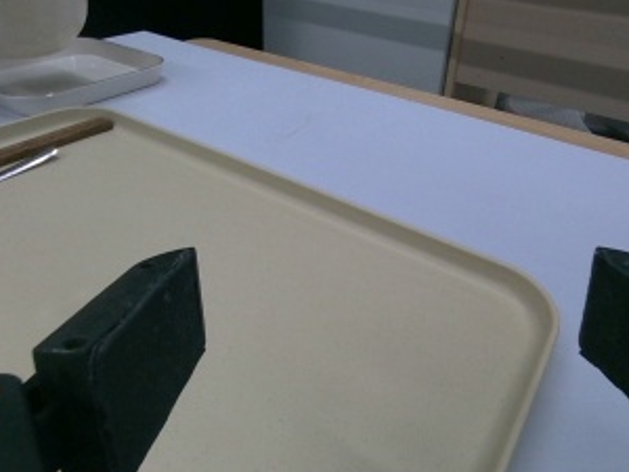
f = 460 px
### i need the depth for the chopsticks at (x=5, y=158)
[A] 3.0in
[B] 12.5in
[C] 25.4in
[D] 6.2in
B

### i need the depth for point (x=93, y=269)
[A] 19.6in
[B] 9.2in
B

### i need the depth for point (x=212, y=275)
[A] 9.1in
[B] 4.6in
A

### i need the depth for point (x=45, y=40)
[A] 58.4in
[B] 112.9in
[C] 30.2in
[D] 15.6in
D

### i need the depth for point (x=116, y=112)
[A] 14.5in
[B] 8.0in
A

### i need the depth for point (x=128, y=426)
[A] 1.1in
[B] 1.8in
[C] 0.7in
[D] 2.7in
D

